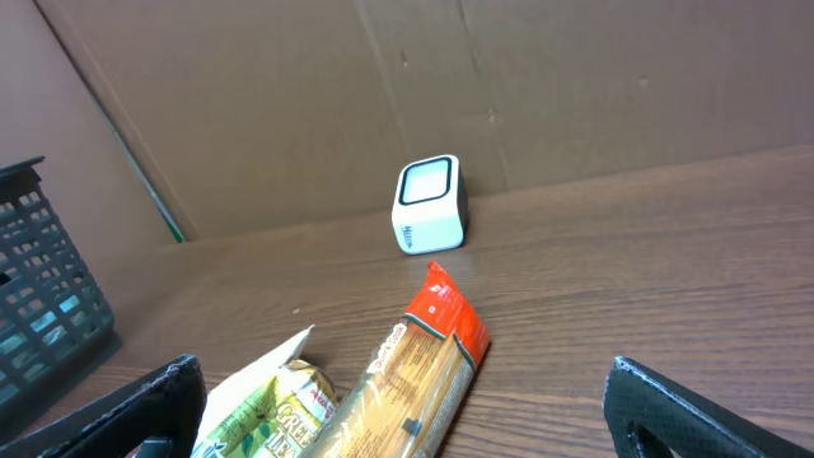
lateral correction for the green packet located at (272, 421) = 4.0 inches to the left
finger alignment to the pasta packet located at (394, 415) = 0.2 inches to the left / 6.0 inches down
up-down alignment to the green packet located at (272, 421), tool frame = 7.6 inches down
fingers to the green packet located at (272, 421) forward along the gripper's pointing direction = 5.9 inches
